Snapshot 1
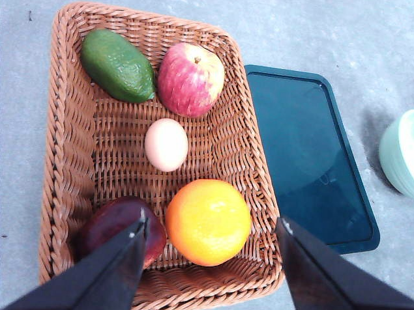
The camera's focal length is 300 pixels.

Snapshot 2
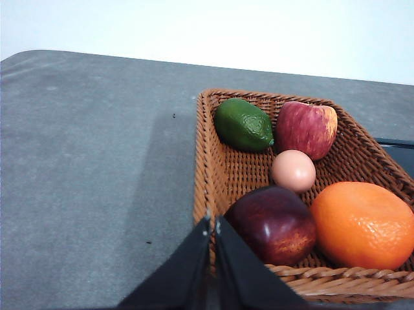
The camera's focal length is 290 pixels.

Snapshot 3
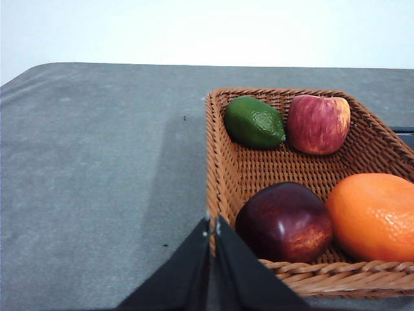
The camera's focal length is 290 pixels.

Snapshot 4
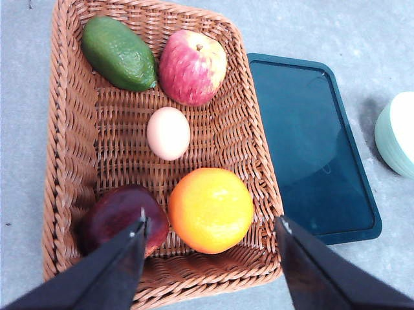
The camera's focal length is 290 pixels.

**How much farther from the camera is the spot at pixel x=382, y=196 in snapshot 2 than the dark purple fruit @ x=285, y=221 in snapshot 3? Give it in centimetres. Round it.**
3

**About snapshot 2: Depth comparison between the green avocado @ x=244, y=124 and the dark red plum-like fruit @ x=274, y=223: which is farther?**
green avocado

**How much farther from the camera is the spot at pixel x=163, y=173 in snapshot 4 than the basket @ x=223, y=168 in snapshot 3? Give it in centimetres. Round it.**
6

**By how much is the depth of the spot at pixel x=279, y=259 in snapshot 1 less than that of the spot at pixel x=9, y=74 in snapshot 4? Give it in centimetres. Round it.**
4

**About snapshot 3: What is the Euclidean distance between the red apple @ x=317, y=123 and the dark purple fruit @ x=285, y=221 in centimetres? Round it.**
17

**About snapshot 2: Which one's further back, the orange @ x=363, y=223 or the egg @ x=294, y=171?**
egg

